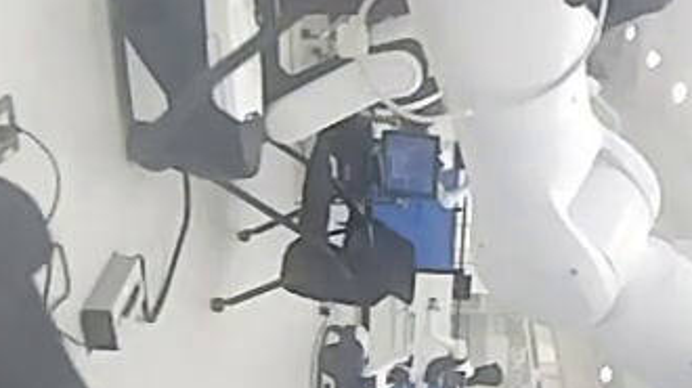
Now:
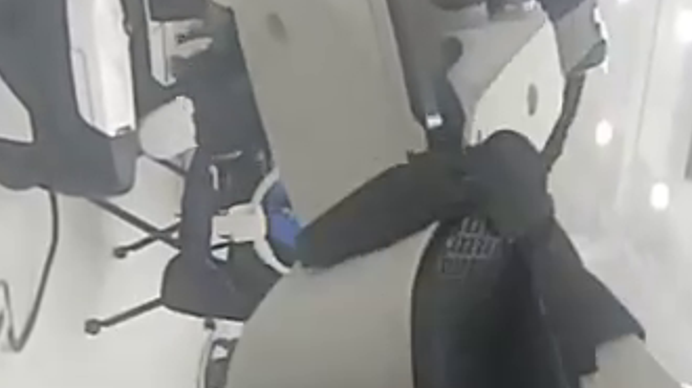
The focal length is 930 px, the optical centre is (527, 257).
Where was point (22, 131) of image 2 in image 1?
[160, 112]
